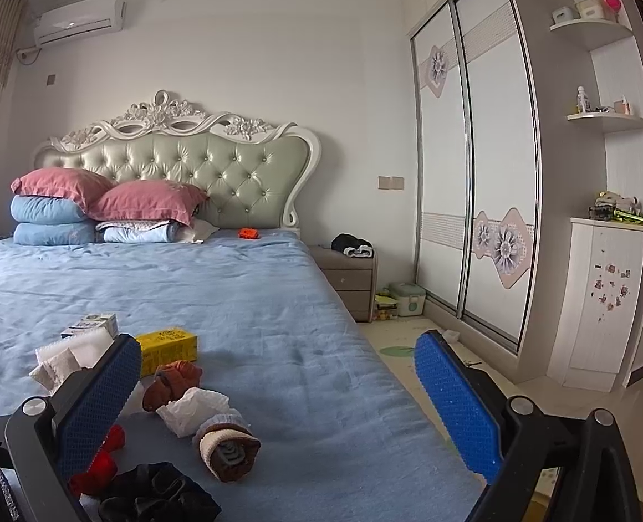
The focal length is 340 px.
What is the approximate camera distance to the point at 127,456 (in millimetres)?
223

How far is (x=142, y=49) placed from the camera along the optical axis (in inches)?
74.24

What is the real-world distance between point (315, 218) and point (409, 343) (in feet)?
3.43

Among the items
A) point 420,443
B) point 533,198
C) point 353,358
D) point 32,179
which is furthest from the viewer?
point 32,179

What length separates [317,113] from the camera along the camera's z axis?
2.19m

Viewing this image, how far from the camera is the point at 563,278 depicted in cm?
125.9

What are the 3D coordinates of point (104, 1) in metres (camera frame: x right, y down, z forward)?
(-1.553, -1.941, 1.592)

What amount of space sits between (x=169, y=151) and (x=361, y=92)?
1.39 meters

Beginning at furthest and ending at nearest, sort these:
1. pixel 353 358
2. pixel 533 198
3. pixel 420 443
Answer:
pixel 533 198, pixel 353 358, pixel 420 443

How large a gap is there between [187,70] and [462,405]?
8.300 ft

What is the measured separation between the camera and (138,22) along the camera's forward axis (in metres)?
1.84

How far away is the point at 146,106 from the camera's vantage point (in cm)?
193.4

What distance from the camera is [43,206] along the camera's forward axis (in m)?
1.42

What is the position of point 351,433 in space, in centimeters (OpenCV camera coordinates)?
(3.4, 17.1, 30.9)

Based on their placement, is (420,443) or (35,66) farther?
(35,66)

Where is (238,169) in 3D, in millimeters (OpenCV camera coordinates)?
(-518, -581, 2059)

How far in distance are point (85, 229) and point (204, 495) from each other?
1820 mm

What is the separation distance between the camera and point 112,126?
6.252 feet

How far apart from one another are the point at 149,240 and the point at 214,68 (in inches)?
52.03

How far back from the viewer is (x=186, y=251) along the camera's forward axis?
1.39m

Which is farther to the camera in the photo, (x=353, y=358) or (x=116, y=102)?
(x=116, y=102)

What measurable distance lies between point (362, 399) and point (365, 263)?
163.4 centimetres

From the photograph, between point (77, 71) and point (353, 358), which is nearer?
point (353, 358)
